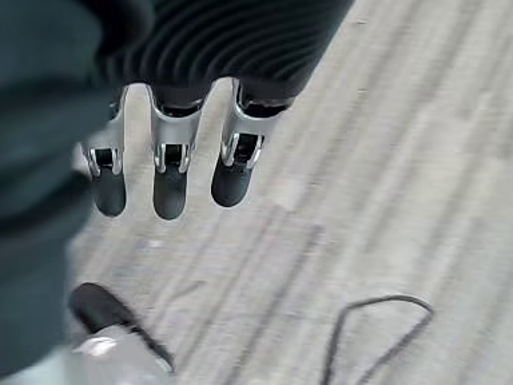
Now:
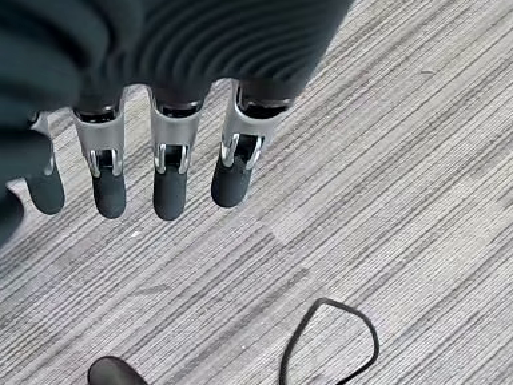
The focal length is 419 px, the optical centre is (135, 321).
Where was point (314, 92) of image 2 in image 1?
hidden
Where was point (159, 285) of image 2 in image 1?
[194, 281]
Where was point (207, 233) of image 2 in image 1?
[222, 221]
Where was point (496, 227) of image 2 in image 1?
[468, 142]
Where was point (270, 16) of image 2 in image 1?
on the gripper
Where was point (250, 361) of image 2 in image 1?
[298, 325]
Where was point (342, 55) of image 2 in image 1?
hidden
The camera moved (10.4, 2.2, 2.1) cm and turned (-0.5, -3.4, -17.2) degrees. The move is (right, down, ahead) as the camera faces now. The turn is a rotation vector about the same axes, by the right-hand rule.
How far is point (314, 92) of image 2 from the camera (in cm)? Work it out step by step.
Same point in image 1: hidden, so can't triangulate
Estimated depth ≈ 63.8 cm
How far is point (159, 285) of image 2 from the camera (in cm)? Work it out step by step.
Same point in image 1: (194, 281)
Lens distortion: small
Without the rotation = (194, 281) rotated by (0.5, 3.4, 17.2) degrees = (229, 300)
Disparity in x = 229 − 159 = 70 px
Pixels from centre = 229 − 135 = 94 px
Depth = (focal length × move right − pixels from centre × move ahead) ÷ disparity = (419 × 10.4 − 94 × 2.1) ÷ 70 = (4357.6 − 197.4) ÷ 70 = 4160.2 ÷ 70 = 59.4 cm
